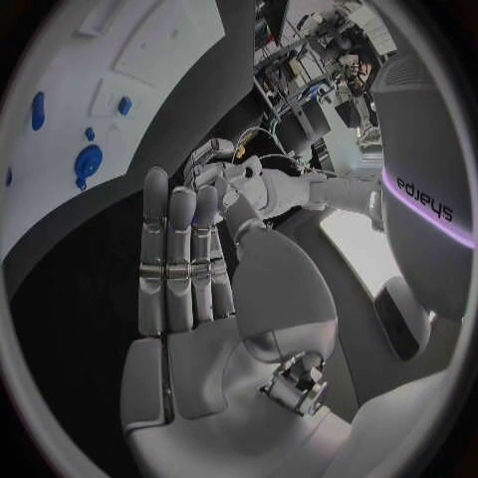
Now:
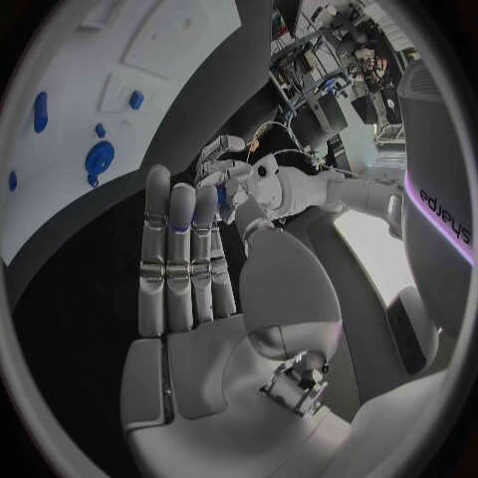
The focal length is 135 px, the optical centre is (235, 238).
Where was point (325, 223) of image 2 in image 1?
[311, 225]
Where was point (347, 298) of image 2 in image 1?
[335, 296]
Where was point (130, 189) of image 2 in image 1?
[117, 195]
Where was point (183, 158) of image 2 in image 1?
[169, 164]
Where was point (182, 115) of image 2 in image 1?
[168, 121]
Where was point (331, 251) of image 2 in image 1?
[317, 252]
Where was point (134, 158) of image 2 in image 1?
[122, 163]
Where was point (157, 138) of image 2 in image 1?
[144, 144]
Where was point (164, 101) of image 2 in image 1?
[151, 107]
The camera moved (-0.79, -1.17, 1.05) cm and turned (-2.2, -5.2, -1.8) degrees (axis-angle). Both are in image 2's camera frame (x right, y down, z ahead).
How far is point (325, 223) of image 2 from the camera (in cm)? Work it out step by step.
In image 1: (311, 225)
Lens distortion: too large to triangulate
Depth ≈ 243.0 cm
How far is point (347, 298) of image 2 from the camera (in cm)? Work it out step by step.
In image 1: (335, 296)
Lens distortion: too large to triangulate
Depth ≈ 149.1 cm
